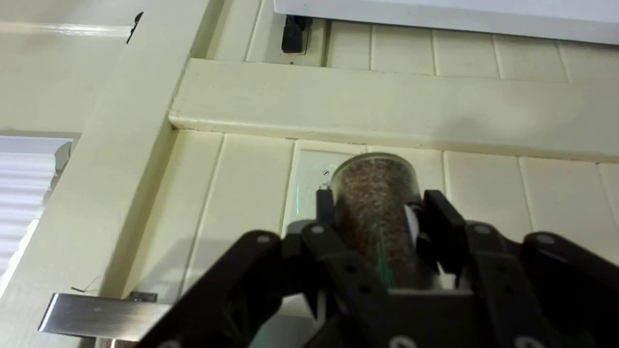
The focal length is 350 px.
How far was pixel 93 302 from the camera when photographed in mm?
241

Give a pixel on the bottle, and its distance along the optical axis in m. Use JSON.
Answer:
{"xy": [375, 181], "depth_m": 0.160}

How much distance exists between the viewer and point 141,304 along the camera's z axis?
241 mm

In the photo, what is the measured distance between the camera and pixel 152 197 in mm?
374

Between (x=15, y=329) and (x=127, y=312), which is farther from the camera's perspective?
(x=15, y=329)

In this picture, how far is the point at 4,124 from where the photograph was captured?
21.94 inches

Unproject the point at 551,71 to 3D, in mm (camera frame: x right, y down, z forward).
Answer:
(310, -134, 459)

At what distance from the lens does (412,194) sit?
161 mm

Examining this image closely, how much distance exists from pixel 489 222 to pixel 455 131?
0.343 ft

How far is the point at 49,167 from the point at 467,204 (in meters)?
0.533

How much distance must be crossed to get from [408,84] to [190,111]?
0.260 meters

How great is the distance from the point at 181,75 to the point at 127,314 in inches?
11.72

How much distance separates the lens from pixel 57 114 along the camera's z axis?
1.873ft

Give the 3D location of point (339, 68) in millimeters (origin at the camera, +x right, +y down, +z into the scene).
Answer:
(36, -140, 466)

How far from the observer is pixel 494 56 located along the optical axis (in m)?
0.472

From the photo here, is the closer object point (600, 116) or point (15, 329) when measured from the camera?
point (15, 329)

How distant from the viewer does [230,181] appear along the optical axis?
387 millimetres

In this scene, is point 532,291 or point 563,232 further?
point 563,232
